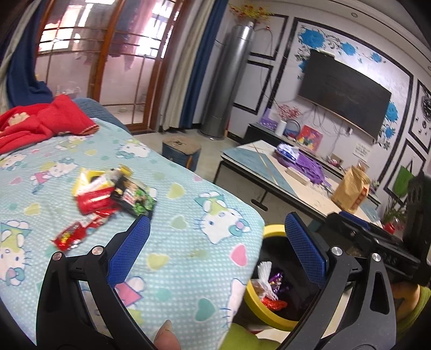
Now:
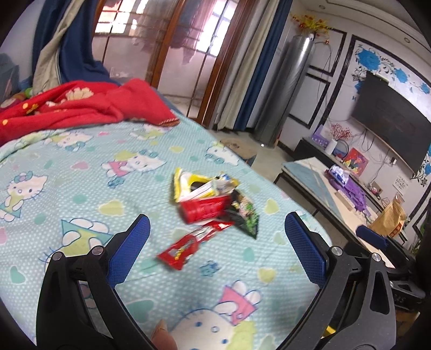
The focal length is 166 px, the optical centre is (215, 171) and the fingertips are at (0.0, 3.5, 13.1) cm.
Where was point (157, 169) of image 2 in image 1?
[70, 173]
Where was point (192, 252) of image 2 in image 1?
[79, 238]
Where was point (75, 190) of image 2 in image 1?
[11, 200]
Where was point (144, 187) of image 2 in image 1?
[56, 189]
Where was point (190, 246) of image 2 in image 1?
[75, 232]
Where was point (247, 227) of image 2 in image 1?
[136, 213]
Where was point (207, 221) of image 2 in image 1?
[98, 210]
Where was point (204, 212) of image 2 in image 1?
[94, 202]
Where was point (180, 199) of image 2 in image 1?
[77, 194]
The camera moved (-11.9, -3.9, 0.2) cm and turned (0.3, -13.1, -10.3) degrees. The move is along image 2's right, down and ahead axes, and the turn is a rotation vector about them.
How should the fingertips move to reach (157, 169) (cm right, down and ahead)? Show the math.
Same point in image 1: (70, 173)
Lens distortion: too large to triangulate
Estimated depth: about 29.2 cm
Right of the camera: about -10.6 cm
Down from the camera: about -0.4 cm
From the fingertips = (right, down, depth) - fingertips = (-10.6, -0.4, 29.2) - (0.0, 3.5, 13.1) = (-10.6, -3.9, 16.1) cm
Is that point where the fingertips would close? no
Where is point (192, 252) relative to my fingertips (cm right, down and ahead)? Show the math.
Same point in image 1: (79, 238)
Lens distortion: too large to triangulate
Estimated depth: about 17.4 cm
Right of the camera: about -2.6 cm
Down from the camera: about 9.3 cm
From the fingertips = (right, down, depth) - fingertips = (-2.6, 9.3, 17.4) - (0.0, 3.5, 13.1) = (-2.6, 5.8, 4.3) cm
Is that point where the fingertips would close? no
